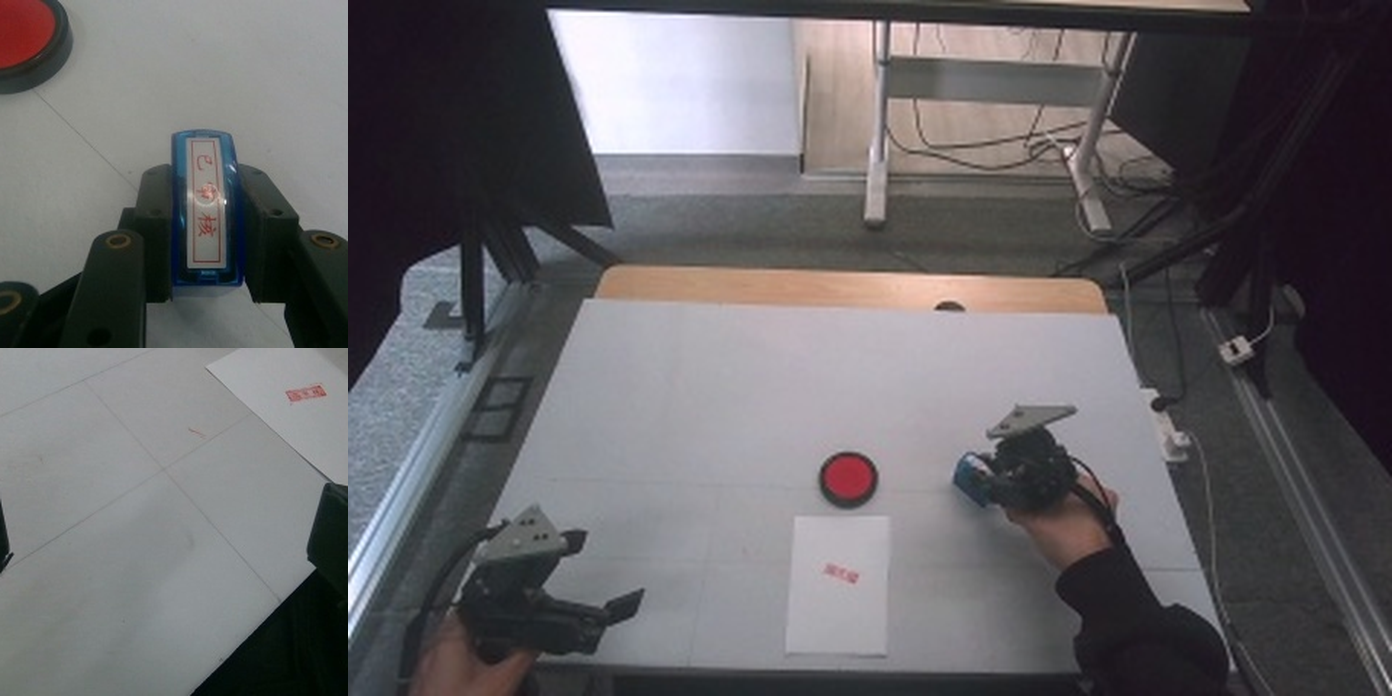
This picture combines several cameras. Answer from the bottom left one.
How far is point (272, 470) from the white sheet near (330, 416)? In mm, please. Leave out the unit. 82
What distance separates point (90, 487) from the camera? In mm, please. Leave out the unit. 190
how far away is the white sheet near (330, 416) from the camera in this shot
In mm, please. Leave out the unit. 267
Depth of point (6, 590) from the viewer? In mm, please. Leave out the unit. 154
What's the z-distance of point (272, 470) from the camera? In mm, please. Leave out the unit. 230
